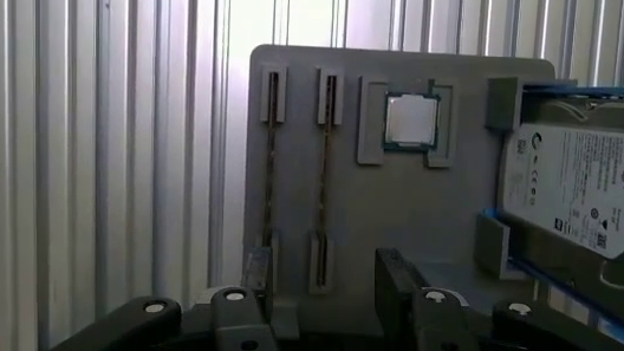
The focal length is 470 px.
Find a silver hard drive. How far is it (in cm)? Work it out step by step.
Position in the image: (580, 192)
Opposite edges: (582, 97), (582, 294)
Apparent size = 294 - 97 = 197 px
True size ≈ 9.9 cm
Distance from the camera = focal length · true size / apparent size = 470 · 9.9 / 197 = 23.6 cm
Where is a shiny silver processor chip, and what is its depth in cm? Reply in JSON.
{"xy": [410, 121], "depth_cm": 30.0}
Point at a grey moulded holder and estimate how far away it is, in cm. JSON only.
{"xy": [384, 215], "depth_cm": 31.6}
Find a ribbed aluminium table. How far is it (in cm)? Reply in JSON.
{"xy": [66, 86], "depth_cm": 31.0}
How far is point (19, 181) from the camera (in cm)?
31.5
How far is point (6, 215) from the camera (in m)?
0.316
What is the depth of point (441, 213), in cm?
31.8
